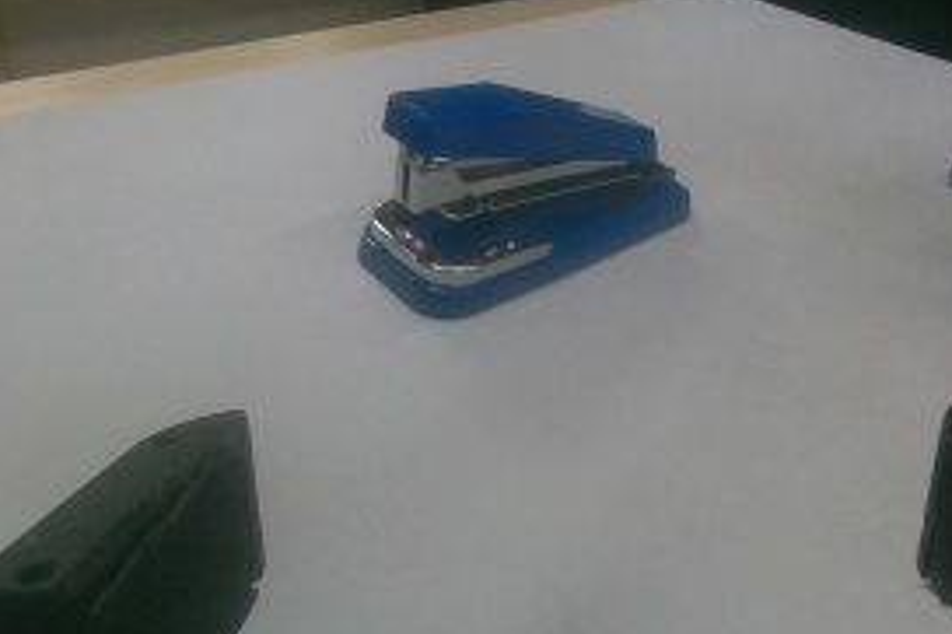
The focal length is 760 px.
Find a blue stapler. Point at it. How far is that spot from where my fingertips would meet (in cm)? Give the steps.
Where the fingertips would meet: pixel (576, 446), depth ≈ 11.4 cm
Blue stapler: pixel (540, 187), depth ≈ 27.0 cm
Forward = object depth − fingertip depth = 27.0 − 11.4 = 15.6 cm
Right of the fingertips ≈ 0.1 cm
Down from the fingertips ≈ -8.2 cm
Straight-line distance = √(forward² + right² + down²) = √(15.6² + 0.1² + (-8.2)²) = 17.6 cm
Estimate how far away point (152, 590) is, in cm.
6.8
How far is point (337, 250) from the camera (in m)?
0.276
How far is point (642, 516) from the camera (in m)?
0.196
